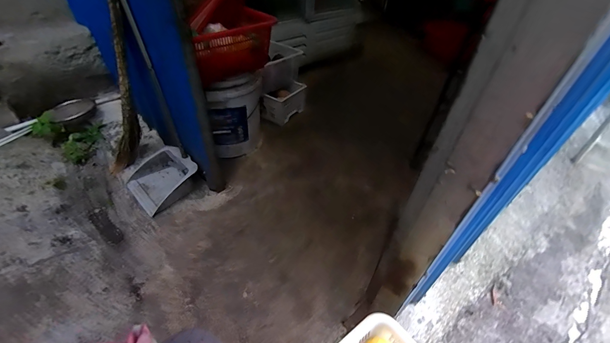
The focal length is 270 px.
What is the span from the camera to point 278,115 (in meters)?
1.564

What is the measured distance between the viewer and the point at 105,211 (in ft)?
3.653

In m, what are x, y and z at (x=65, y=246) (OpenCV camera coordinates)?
(-0.859, 0.268, 0.951)

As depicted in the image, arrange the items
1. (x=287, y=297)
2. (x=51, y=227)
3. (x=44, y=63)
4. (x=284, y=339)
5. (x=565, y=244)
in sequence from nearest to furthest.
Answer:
(x=284, y=339) < (x=287, y=297) < (x=51, y=227) < (x=565, y=244) < (x=44, y=63)

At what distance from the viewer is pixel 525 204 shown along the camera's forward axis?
120.4cm

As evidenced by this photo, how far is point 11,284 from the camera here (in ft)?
2.682

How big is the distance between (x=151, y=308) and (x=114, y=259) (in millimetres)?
261

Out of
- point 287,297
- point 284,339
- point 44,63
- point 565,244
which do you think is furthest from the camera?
point 44,63

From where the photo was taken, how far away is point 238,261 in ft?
3.056

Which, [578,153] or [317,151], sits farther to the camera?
[578,153]

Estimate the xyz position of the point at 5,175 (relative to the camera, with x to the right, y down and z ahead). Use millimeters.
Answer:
(-1269, 18, 1121)

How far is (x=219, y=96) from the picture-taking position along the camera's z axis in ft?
3.510

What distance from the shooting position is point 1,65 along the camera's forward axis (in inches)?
50.82

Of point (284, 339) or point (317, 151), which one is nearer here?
point (284, 339)

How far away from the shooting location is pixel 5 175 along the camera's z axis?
1.124 m

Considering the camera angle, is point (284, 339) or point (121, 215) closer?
point (284, 339)

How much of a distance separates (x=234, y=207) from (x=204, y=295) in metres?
0.359

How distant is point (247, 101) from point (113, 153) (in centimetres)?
73.6

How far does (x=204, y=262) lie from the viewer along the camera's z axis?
0.918 m

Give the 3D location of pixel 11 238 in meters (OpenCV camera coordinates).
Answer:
(-1.021, 0.232, 0.922)

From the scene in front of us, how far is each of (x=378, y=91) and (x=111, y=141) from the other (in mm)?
2013

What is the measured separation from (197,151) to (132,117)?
0.380 meters

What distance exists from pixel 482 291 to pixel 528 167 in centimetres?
45.2
